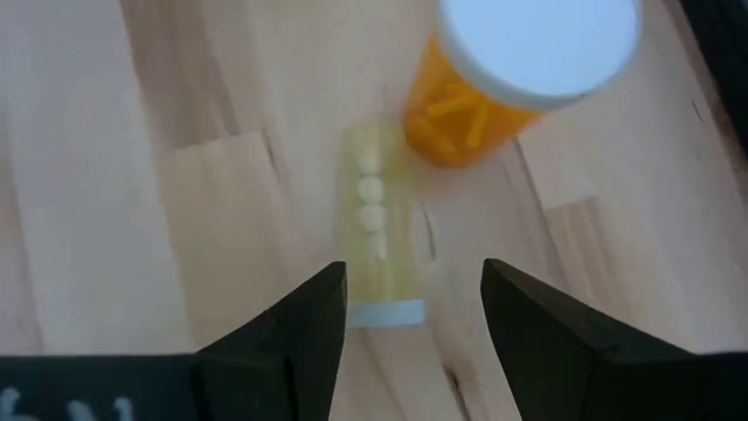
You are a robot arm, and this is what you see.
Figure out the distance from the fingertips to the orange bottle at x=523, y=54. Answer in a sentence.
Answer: Measured from the fingertips, the orange bottle at x=523, y=54 is 2.5 inches away.
